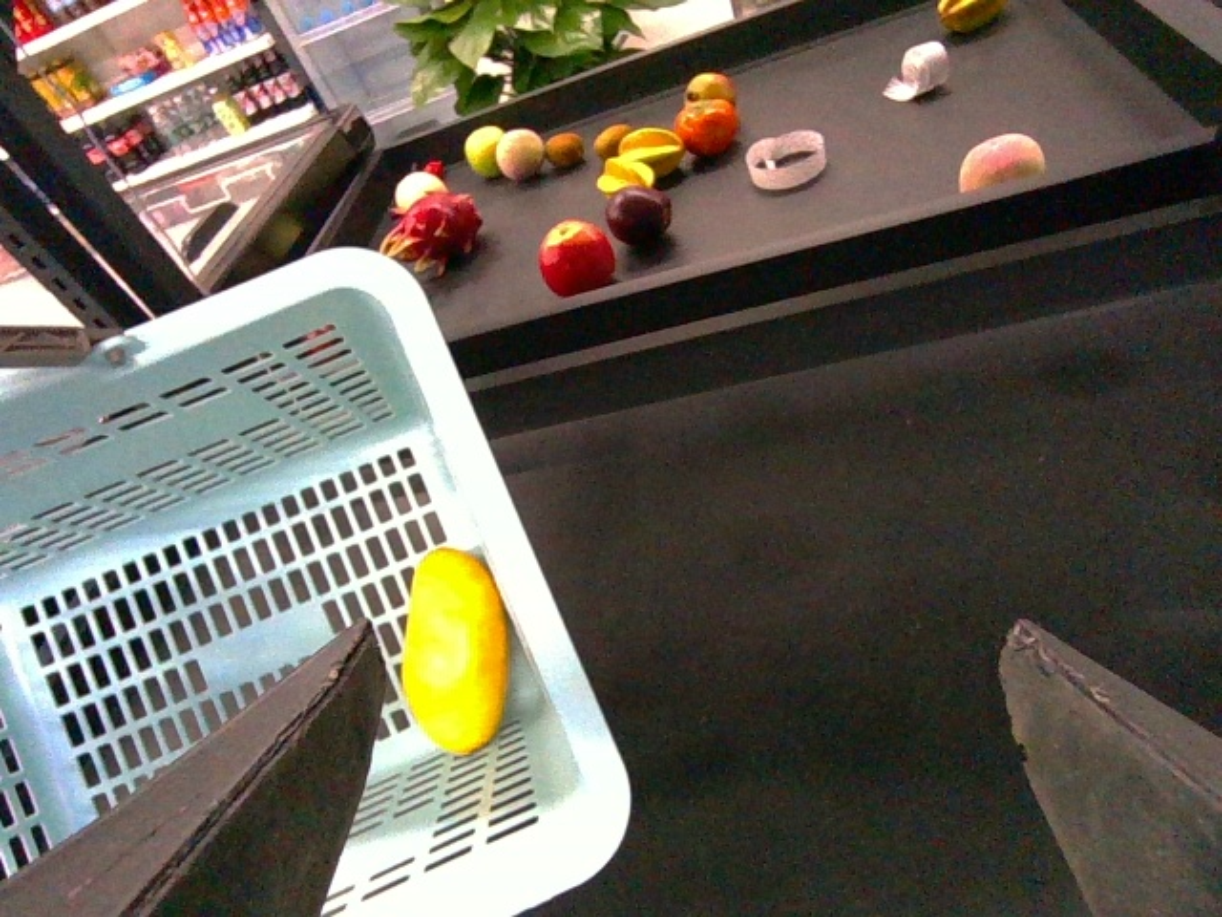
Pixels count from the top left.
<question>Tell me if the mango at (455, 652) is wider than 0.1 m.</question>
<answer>No.</answer>
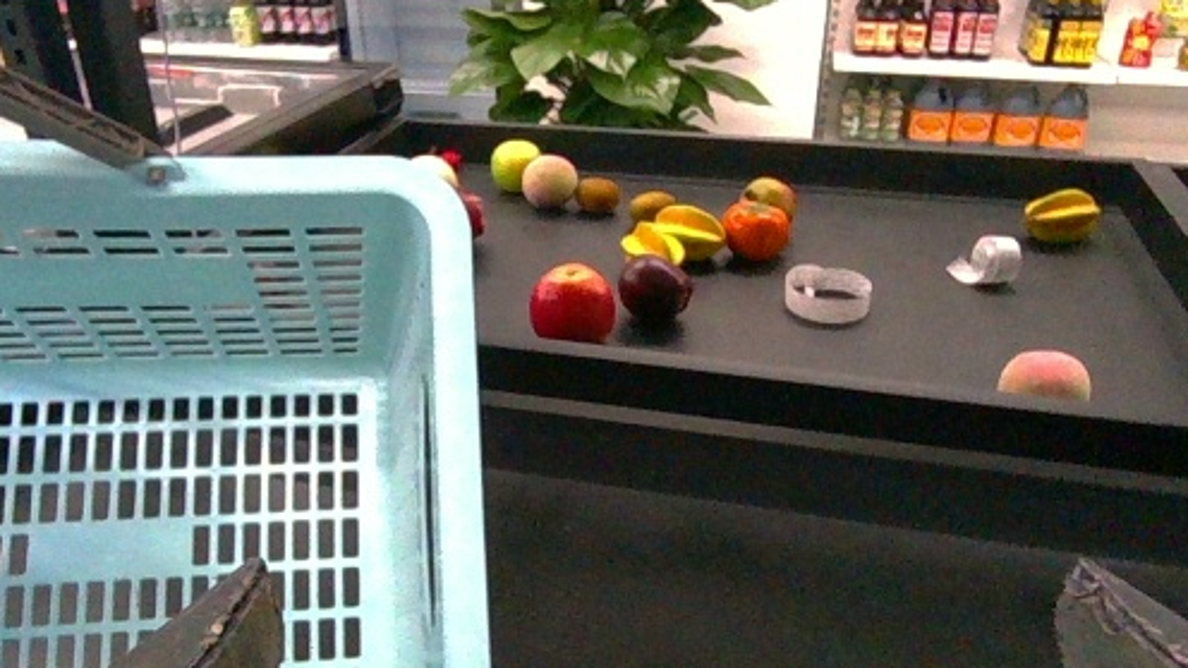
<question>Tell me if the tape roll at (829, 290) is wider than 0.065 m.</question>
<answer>Yes.</answer>
